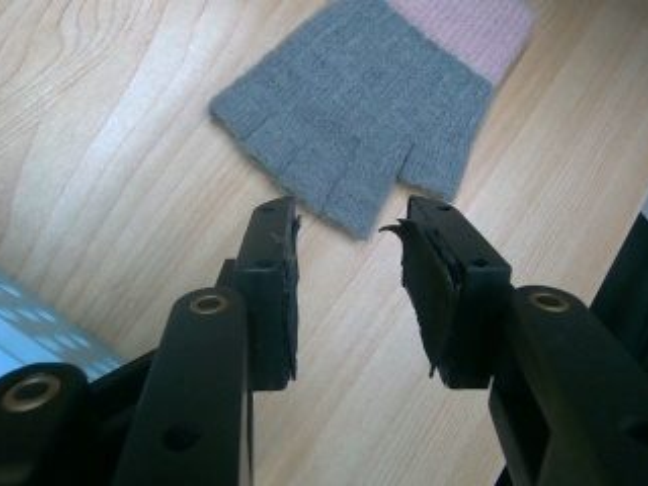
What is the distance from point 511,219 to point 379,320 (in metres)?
0.09

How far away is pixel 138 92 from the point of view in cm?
19.5

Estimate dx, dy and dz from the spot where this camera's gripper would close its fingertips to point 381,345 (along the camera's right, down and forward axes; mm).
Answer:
(17, 39, 87)

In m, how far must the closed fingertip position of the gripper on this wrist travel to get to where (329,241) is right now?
0.09

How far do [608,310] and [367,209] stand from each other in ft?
0.48

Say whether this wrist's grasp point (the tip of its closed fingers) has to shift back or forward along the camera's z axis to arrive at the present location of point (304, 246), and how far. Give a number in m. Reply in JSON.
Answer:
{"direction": "forward", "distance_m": 0.087}

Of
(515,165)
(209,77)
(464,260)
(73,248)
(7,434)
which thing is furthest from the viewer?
(515,165)

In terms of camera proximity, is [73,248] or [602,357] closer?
[602,357]

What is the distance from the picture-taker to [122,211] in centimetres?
18.6

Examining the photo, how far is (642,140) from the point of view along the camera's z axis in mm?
251

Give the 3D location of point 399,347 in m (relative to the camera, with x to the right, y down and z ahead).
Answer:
(0.035, 0.048, 0.203)

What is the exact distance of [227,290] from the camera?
0.262ft

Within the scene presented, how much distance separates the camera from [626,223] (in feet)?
0.79

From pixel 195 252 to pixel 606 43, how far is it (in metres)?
0.26

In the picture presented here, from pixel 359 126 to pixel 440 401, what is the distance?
135mm

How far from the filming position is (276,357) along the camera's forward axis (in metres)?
0.09

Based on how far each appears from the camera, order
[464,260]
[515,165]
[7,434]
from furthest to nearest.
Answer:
[515,165] → [464,260] → [7,434]

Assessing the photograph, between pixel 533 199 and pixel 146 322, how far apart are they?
19.7cm

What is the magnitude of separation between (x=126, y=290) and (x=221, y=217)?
0.163 feet

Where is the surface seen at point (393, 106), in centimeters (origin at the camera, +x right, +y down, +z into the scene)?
(3.5, -6.8, 22.0)

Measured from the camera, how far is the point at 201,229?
192 mm

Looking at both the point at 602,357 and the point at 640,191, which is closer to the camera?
the point at 602,357

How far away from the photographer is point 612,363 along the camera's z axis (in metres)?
0.06

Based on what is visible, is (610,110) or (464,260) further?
(610,110)

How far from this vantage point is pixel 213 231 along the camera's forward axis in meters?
0.19

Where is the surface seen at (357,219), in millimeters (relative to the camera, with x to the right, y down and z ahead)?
(15, -11, 202)

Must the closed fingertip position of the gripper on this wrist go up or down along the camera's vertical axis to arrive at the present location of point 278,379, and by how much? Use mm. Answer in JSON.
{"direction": "down", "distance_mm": 19}
